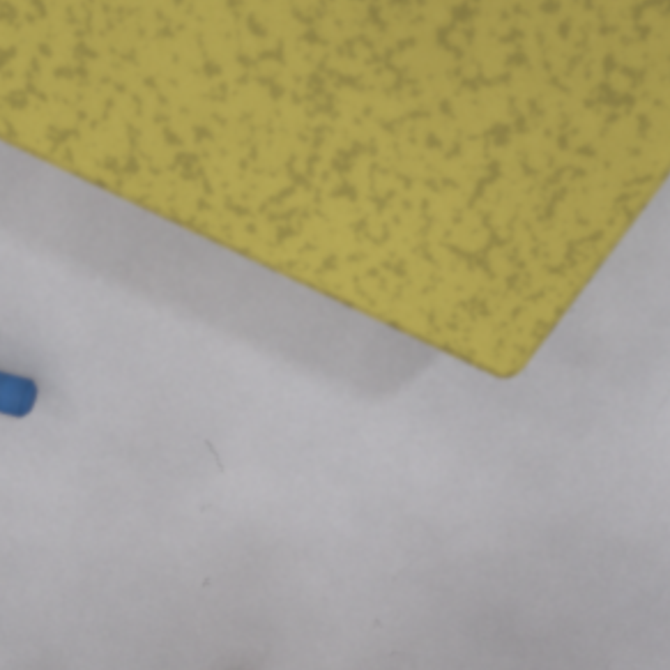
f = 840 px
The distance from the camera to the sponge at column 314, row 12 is 0.092 metres.
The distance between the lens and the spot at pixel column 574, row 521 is 0.161 metres.
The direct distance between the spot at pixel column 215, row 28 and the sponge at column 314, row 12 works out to 0.011 metres.
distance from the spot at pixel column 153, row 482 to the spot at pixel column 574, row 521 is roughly 0.083 metres
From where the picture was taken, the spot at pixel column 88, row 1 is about 0.094 metres away.
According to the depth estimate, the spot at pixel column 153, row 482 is 0.164 metres from the camera.
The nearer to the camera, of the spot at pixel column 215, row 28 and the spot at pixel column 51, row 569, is the spot at pixel column 215, row 28.
